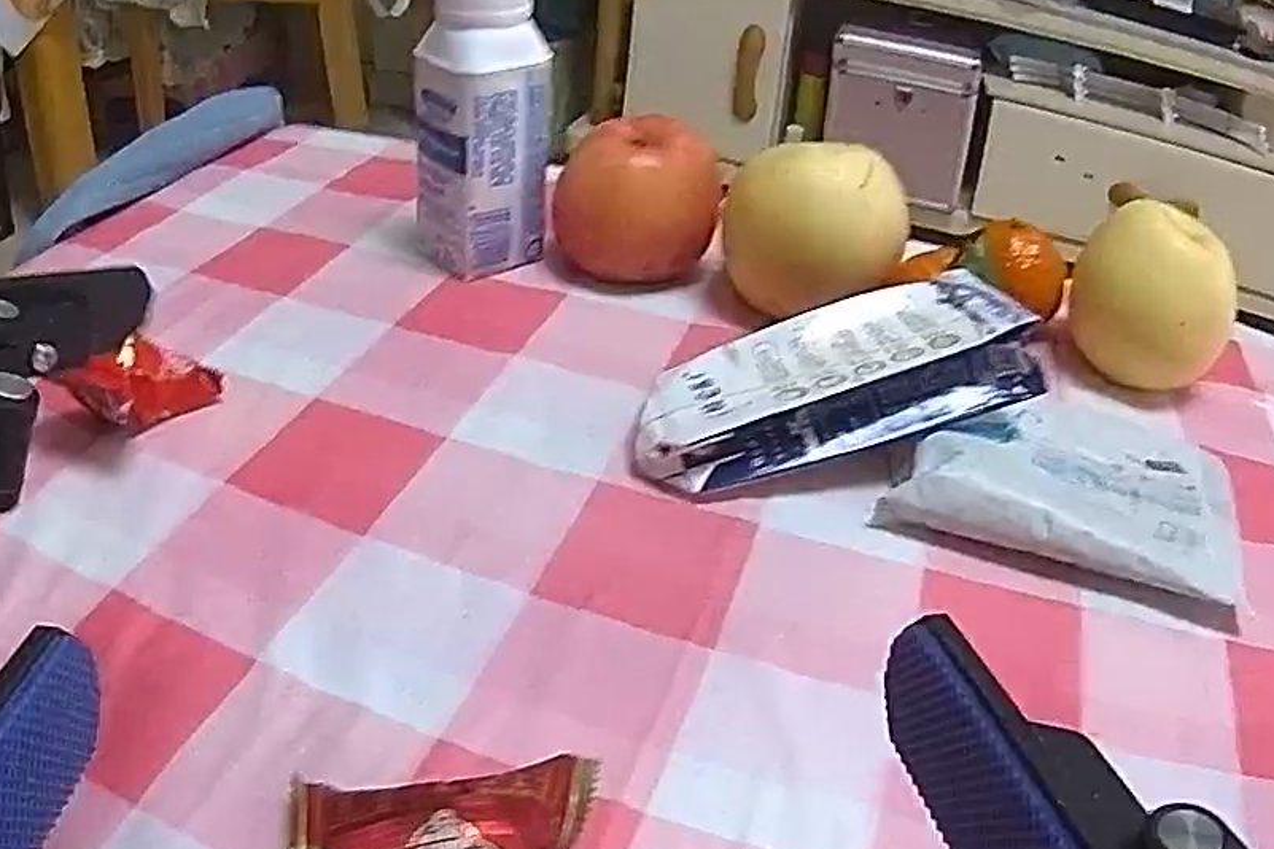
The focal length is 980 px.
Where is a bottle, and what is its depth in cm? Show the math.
Pixel: (479, 65)
Endpoints: (417, 118), (549, 118)
Span in the image = 549 - 417 = 132 px
Physical span ≈ 5.7 cm
Distance = focal length * physical span / span in the image = 980 * 5.7 / 132 = 42.3 cm
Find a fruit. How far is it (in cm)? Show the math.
Pixel: (638, 194)
Endpoints: (636, 116), (636, 283)
Span in the image = 283 - 116 = 167 px
Physical span ≈ 7.5 cm
Distance = focal length * physical span / span in the image = 980 * 7.5 / 167 = 44.0 cm
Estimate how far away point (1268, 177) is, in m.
1.082
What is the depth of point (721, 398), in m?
0.322
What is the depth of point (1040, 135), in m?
1.225
